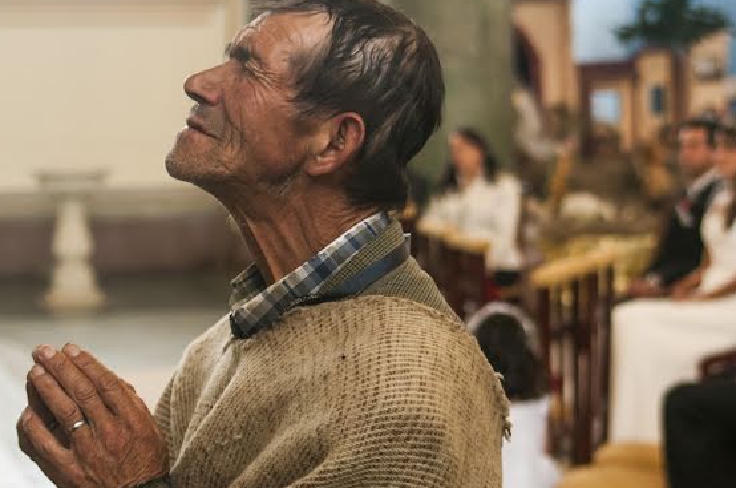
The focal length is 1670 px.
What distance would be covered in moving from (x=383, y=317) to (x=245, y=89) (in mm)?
317

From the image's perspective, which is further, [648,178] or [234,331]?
[648,178]

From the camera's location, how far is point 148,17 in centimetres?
1585

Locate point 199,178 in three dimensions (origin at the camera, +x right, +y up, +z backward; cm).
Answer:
(-20, 8, -197)

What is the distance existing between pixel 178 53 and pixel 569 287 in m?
9.16

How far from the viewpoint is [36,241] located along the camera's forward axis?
1579cm

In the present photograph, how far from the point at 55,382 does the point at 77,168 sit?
13.9 m

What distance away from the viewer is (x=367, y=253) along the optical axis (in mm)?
1976

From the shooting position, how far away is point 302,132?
197 cm

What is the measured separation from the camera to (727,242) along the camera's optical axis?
8.11 m

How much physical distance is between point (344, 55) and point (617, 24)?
12.8 meters

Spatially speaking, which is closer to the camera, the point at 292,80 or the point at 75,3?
the point at 292,80

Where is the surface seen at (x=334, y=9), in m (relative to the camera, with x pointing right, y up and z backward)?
(-0.04, 0.28, -1.98)

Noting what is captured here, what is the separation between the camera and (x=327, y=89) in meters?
1.96

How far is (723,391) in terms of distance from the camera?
6477 mm

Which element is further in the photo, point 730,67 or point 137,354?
point 730,67

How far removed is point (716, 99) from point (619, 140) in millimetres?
1068

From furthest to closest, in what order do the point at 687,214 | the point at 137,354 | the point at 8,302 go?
the point at 8,302, the point at 137,354, the point at 687,214

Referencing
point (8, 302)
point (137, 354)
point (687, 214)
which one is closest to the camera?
point (687, 214)

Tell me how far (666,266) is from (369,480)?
7.03 metres

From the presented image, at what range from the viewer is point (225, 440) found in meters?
1.94

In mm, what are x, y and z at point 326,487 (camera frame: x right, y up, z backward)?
(-45, -260, -1786)

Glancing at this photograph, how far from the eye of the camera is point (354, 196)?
2016 mm
